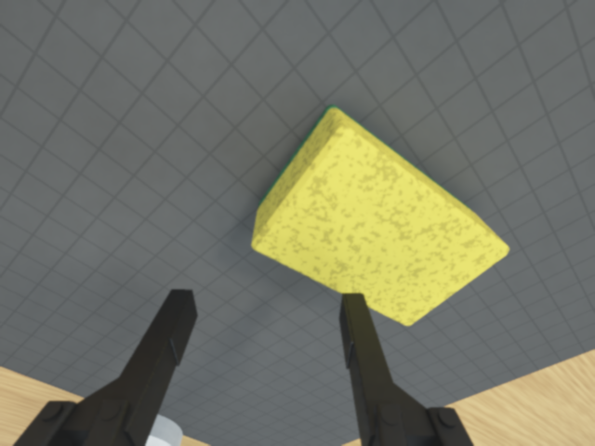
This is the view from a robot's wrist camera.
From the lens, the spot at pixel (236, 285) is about 185 millimeters away.
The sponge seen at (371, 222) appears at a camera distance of 116 millimeters.
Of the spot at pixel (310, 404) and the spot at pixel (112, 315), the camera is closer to the spot at pixel (112, 315).
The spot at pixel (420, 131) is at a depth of 134 millimeters.
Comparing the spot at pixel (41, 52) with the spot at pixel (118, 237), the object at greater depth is the spot at pixel (118, 237).
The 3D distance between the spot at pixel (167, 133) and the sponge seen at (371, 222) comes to 97 millimeters.
